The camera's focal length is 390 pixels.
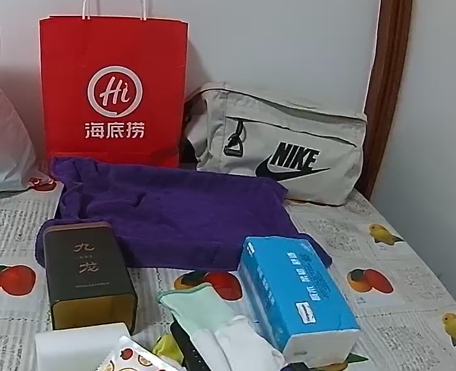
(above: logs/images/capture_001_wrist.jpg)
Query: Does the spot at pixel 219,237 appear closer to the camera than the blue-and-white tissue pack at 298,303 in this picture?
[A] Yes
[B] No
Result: B
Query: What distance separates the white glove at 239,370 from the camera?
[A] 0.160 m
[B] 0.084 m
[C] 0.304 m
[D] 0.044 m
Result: C
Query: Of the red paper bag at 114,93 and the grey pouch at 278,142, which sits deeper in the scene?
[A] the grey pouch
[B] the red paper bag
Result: A
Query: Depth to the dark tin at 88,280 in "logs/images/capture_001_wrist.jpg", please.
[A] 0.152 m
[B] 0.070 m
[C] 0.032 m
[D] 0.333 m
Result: D
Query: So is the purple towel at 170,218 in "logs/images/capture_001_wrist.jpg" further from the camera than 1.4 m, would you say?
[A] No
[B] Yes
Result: A
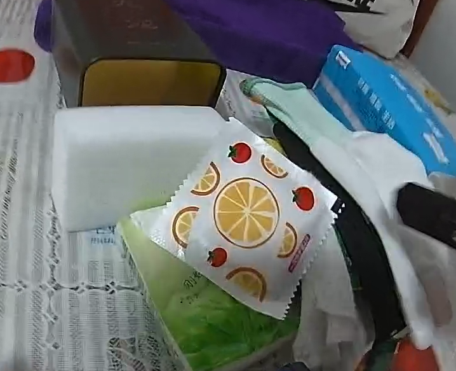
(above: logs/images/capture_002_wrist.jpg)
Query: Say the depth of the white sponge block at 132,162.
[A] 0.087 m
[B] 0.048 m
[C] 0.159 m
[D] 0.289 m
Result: C
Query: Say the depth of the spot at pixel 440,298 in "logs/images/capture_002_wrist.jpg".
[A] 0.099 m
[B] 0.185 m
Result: B
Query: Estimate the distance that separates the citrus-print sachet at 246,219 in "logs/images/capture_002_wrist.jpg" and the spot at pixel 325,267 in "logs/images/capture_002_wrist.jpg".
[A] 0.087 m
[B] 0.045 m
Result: B
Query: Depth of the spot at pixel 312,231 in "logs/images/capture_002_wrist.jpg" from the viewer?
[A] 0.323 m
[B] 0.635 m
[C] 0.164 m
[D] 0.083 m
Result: C
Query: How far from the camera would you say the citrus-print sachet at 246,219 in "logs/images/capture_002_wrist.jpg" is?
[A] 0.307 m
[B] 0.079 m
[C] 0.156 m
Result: C
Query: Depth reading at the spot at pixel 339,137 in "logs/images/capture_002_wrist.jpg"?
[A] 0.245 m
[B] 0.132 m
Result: A
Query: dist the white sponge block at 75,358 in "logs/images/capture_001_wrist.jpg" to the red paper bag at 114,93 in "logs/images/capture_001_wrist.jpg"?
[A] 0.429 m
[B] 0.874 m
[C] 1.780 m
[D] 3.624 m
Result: A
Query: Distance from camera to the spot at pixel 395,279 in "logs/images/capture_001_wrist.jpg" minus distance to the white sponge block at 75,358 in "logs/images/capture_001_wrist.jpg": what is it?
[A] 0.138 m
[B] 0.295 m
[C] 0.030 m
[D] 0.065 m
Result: B
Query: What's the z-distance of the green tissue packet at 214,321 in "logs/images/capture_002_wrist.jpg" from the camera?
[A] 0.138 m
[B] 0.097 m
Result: A
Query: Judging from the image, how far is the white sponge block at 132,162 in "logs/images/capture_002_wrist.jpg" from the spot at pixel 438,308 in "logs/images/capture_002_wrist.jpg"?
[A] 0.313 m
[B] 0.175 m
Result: B
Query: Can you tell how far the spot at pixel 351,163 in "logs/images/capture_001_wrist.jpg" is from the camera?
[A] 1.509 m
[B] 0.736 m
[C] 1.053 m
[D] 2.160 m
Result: B
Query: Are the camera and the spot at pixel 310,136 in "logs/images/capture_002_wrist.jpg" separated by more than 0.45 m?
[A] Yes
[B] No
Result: B
